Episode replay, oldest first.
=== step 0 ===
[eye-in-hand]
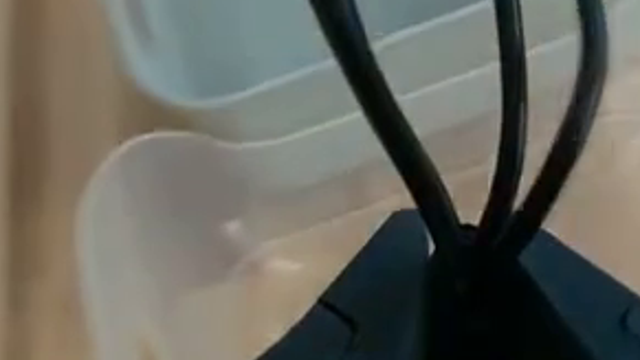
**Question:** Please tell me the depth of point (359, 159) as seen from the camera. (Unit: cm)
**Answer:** 24.5 centimetres

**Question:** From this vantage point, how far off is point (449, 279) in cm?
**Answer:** 9.1 centimetres

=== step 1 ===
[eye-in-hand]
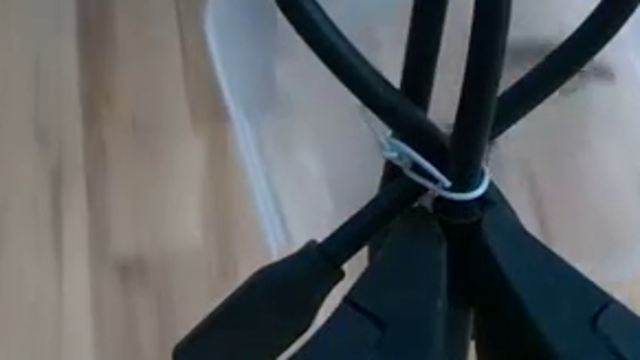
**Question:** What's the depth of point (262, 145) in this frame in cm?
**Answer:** 30.4 centimetres

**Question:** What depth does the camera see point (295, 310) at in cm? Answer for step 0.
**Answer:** 24.3 centimetres

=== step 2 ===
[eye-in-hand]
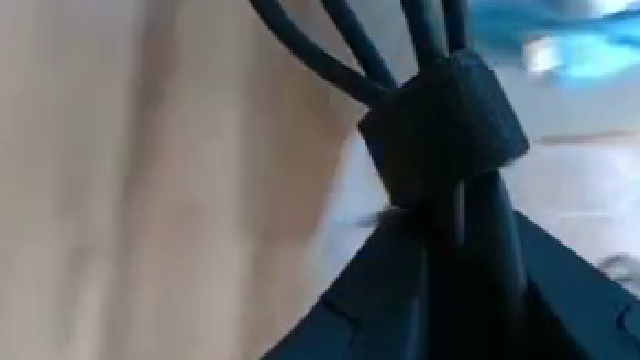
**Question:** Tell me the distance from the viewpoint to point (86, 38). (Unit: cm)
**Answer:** 29.4 centimetres

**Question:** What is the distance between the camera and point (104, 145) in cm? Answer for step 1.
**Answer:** 30.7 centimetres

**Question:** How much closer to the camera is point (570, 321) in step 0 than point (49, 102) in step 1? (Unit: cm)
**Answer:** 24.6 centimetres

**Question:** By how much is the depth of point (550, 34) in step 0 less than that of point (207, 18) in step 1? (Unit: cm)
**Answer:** 10.6 centimetres

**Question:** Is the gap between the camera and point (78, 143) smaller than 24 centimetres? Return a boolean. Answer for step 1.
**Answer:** false

